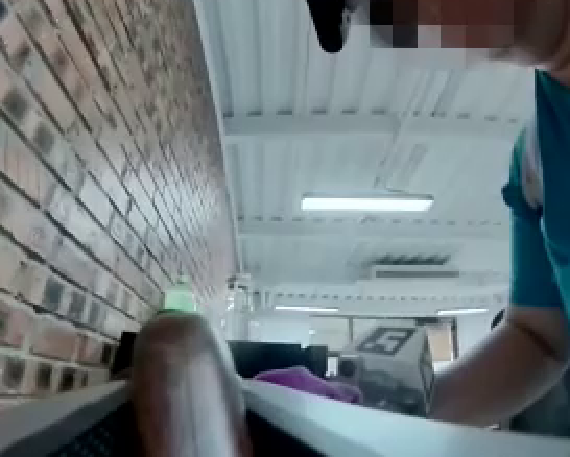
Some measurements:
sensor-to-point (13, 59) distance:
24.9 centimetres
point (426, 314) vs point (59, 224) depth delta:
661.9 centimetres
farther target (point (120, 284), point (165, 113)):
point (165, 113)
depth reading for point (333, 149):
289.6 centimetres
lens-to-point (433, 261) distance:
513.8 centimetres
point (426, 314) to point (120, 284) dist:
746.4 centimetres
